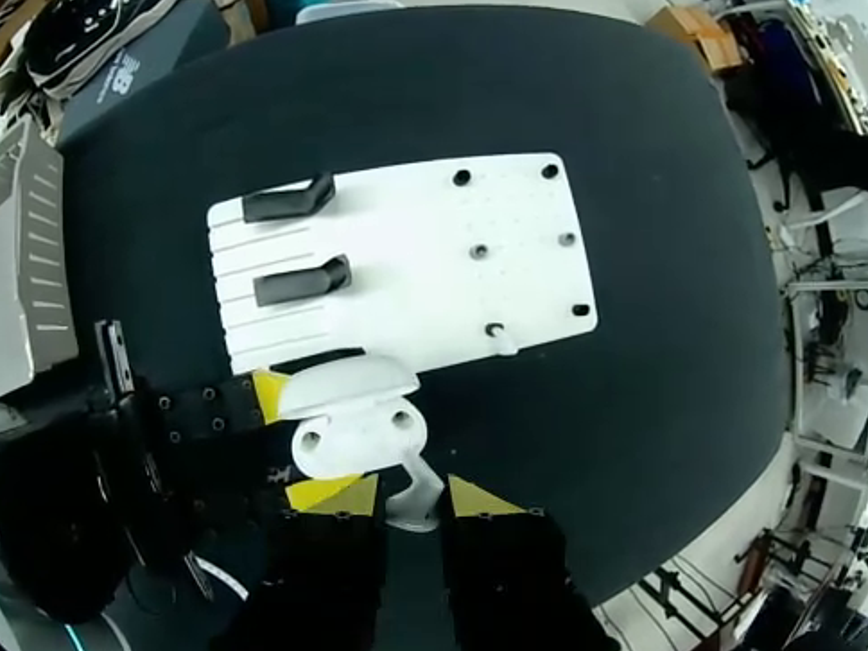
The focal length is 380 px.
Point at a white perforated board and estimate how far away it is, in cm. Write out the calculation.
Location: (420, 302)
Opposite edges: (384, 167), (418, 370)
Size in the image = √((418 - 384)² + (370 - 167)²) = 206 px
Actual size ≈ 15.9 cm
Distance from the camera = focal length × actual size / size in the image = 380 × 15.9 / 206 = 29.3 cm
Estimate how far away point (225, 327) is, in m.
0.26
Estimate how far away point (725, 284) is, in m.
0.34
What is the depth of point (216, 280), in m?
0.26
